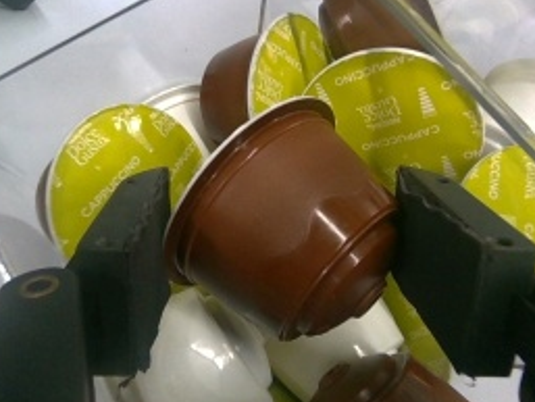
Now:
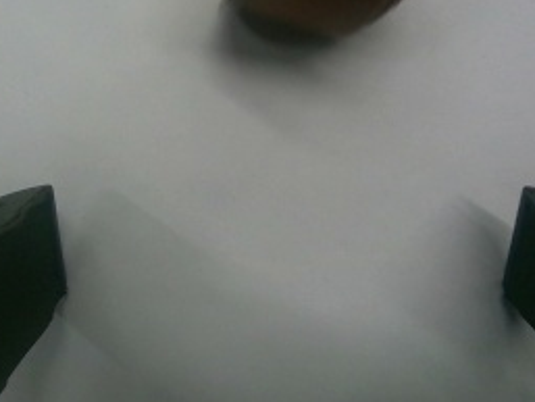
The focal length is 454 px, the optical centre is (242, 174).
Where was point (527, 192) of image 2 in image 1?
on the gripper
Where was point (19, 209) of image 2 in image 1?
on the gripper
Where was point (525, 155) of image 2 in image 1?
out of view
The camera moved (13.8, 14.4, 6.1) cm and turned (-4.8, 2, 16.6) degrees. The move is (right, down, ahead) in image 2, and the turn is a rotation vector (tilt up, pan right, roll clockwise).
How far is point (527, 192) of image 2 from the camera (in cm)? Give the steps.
In image 1: it moves with the camera, so can't triangulate
Depth by eye ≈ 7.8 cm
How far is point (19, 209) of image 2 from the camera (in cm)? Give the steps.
In image 1: it moves with the camera, so can't triangulate
Depth by eye ≈ 7.2 cm
